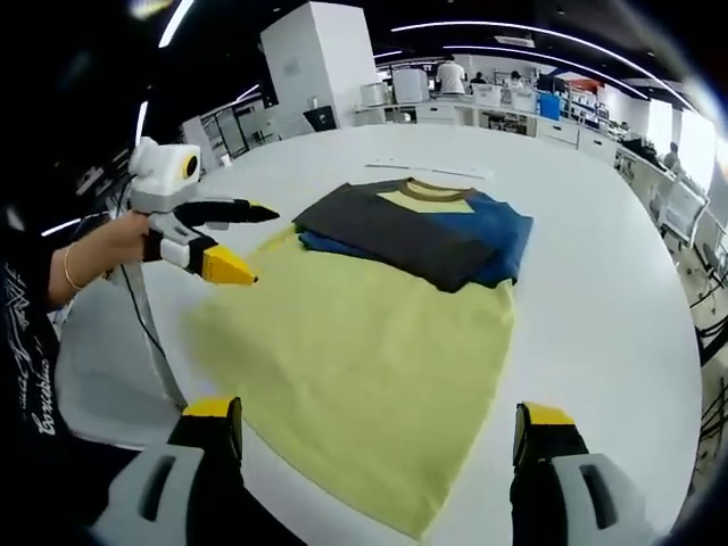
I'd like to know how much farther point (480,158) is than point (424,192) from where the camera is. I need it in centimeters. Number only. 10.5
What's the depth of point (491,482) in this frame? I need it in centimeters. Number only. 10.9
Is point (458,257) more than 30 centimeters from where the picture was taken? no
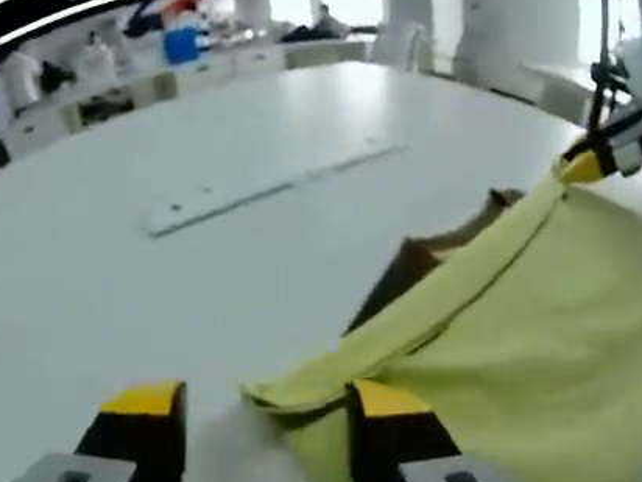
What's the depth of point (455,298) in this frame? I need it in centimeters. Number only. 16.9
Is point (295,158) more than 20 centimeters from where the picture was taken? yes
